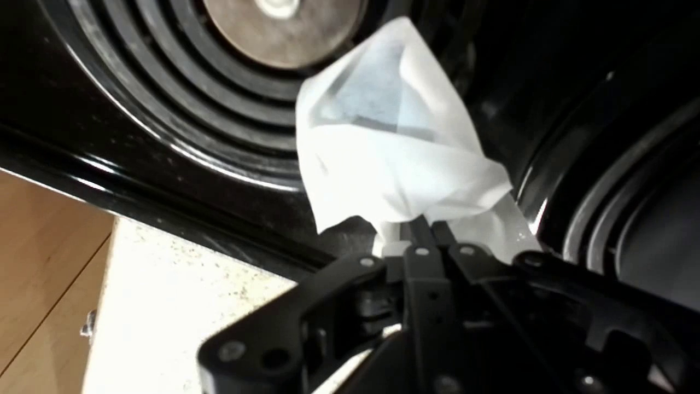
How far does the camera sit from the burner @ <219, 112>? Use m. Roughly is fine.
0.16
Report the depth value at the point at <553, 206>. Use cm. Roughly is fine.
18
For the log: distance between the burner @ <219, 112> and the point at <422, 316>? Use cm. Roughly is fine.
12
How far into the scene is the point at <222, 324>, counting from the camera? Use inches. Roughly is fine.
15
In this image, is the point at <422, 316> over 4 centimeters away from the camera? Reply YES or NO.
YES.
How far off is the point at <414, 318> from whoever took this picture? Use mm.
89
